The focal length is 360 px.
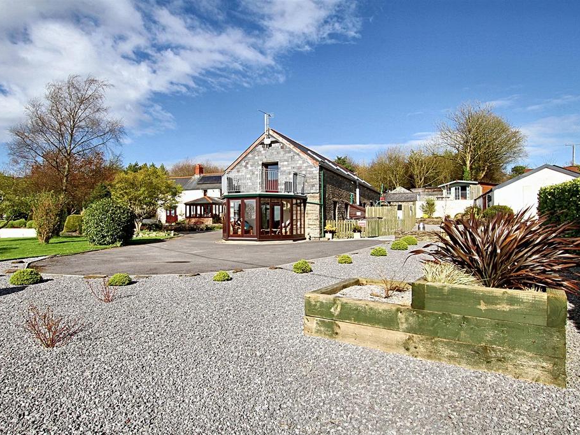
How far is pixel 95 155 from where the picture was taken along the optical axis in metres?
30.4

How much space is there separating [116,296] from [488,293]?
5961 millimetres

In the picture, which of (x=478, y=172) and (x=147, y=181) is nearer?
(x=147, y=181)

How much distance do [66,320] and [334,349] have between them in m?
3.81

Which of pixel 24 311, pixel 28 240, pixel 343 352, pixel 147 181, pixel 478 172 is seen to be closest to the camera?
pixel 343 352

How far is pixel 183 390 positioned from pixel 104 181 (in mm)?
32451

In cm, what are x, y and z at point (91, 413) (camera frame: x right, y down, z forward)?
(-160, 158, 285)

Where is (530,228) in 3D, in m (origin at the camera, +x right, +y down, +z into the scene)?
(2.78, 0.13, 4.28)

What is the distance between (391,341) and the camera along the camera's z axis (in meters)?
3.97

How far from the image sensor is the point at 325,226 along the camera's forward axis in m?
23.1

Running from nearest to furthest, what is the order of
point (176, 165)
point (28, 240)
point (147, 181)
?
point (28, 240) → point (147, 181) → point (176, 165)

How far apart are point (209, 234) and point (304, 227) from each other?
8.80 m

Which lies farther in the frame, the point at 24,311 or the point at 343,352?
the point at 24,311

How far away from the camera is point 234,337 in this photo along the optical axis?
451 cm

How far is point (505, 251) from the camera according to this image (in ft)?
13.6

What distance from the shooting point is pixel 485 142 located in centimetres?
4261

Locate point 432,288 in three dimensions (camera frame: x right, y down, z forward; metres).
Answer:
(1.44, 0.72, 3.70)

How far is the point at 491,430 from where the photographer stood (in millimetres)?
2690

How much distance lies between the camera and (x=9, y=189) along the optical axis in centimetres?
1926

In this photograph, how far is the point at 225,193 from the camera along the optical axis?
21.1 m

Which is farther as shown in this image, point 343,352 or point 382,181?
point 382,181

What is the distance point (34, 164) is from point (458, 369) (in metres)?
34.4

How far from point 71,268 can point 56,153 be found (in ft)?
78.7
